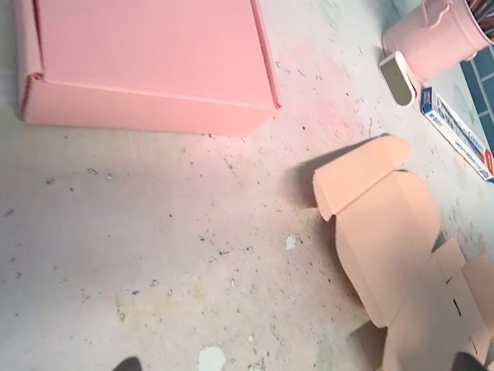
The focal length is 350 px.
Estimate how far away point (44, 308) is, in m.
0.174
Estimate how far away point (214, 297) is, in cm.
23.1
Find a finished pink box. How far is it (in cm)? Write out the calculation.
Position in the image: (145, 44)
Edges: (15, 5), (261, 20)
Size in the image = √((261 − 15)² + (20 − 5)²) = 246 px
True size ≈ 15.6 cm
Distance = focal length × true size ÷ size in the image = 350 × 15.6 ÷ 246 = 22.2 cm
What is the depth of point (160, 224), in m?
0.223
